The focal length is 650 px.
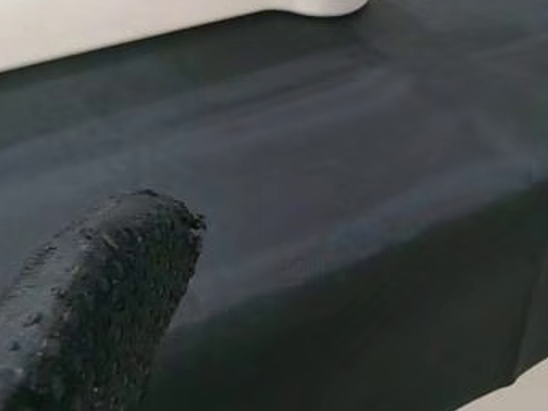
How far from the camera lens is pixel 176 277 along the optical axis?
0.316 feet

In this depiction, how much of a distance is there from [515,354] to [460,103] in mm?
122

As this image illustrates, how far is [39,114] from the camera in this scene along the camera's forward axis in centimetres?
27.2

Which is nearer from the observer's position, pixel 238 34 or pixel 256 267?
pixel 256 267

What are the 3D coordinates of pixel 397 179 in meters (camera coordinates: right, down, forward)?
(0.048, -0.010, 0.251)

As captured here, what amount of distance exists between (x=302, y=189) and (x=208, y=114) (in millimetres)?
59

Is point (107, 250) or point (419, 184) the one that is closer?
point (107, 250)

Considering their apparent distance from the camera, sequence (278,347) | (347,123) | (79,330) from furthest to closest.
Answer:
1. (347,123)
2. (278,347)
3. (79,330)

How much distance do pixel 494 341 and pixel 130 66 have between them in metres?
0.205

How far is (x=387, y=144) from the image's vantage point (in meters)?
0.266

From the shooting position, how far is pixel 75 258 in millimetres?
75

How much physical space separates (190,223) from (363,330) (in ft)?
0.485

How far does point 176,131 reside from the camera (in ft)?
0.876

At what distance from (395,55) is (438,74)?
24 millimetres

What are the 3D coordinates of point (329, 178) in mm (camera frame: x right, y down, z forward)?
(22, -11, 249)

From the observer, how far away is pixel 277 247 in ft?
0.741

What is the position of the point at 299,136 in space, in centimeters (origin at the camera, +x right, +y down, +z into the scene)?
(1.1, -2.8, 26.7)

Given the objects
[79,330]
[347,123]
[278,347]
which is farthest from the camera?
[347,123]

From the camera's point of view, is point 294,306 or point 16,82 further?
point 16,82

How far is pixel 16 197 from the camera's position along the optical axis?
0.242 meters

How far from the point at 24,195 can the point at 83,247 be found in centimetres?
17.9

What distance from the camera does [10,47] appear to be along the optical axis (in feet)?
0.930

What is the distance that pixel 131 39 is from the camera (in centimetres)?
30.9
